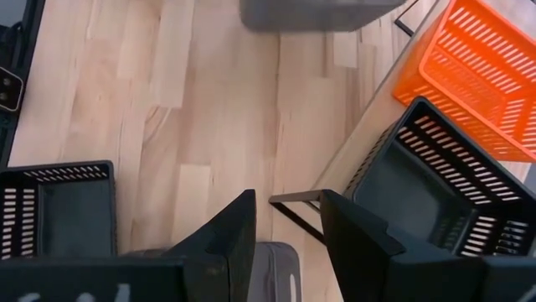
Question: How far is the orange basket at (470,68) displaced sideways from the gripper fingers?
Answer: 22.7 cm right

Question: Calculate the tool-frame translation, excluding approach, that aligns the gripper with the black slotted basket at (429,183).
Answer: 16.3 cm right; 7.6 cm down

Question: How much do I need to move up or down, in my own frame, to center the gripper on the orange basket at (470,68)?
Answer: 3.8 cm up

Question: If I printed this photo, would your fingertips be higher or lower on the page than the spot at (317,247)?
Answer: higher

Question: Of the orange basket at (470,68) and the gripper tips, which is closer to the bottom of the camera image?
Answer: the gripper tips

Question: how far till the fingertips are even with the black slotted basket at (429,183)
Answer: 16.4 cm

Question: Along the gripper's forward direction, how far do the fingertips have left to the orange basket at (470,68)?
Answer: 23.5 cm

